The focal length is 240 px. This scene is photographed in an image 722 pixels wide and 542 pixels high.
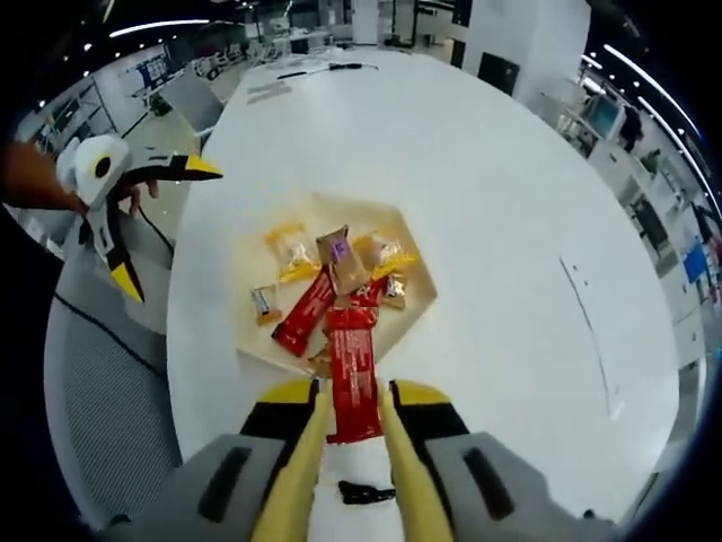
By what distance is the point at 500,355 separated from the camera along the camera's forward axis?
0.216 m

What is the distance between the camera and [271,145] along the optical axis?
1.307 feet

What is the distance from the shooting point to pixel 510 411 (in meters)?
0.186

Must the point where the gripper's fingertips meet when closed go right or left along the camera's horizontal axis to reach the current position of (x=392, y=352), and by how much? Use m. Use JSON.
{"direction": "right", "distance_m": 0.023}

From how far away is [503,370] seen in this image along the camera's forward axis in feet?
0.683

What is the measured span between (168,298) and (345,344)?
274 mm

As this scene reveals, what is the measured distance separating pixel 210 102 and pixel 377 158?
1391 millimetres

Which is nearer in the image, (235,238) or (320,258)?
(320,258)

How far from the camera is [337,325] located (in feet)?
0.480

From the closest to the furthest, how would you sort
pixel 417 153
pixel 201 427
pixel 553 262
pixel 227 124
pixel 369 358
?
pixel 369 358
pixel 201 427
pixel 553 262
pixel 417 153
pixel 227 124

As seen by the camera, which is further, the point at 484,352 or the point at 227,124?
the point at 227,124

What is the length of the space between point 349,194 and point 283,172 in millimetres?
127

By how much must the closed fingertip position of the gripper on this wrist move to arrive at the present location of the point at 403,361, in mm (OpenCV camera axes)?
(34, 28, 91)

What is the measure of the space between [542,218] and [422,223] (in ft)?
0.789

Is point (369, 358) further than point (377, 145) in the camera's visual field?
No

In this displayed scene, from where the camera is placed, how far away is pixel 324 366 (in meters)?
0.182

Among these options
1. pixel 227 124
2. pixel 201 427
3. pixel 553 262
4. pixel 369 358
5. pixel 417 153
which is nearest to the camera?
pixel 369 358

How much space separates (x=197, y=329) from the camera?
23.2 cm

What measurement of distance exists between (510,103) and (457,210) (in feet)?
2.781

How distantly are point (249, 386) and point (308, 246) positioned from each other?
16.5 centimetres

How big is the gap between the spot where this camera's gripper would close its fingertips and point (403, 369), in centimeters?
10.0

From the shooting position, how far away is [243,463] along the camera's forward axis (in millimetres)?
44

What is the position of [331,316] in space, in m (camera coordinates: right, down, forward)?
(-0.016, 0.026, 0.150)

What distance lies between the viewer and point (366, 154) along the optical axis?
371 millimetres

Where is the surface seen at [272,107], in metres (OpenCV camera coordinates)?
(-0.233, -0.466, 0.504)

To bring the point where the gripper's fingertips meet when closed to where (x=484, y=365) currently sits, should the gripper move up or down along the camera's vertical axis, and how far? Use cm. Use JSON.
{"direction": "down", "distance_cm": 3.9}

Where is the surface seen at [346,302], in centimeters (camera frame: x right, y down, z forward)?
(-0.9, 2.5, 22.9)
